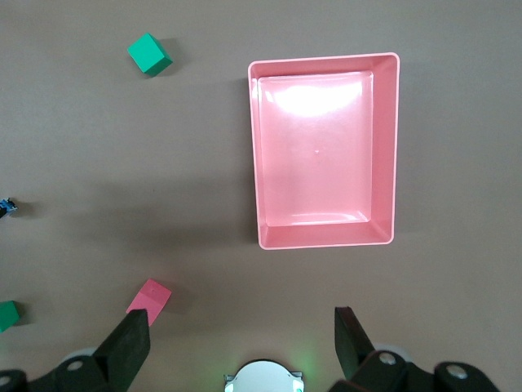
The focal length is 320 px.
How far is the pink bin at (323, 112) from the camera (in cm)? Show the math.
Actual size ≈ 32.4 cm
Edges: (323, 57), (333, 245)
Apparent size = sqrt((333 - 323)^2 + (245 - 57)^2) = 188 px
Distance = focal length * actual size / apparent size = 320 * 32.4 / 188 = 55.1 cm
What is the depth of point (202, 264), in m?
0.69
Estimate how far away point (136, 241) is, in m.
0.68
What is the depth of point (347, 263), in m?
0.68
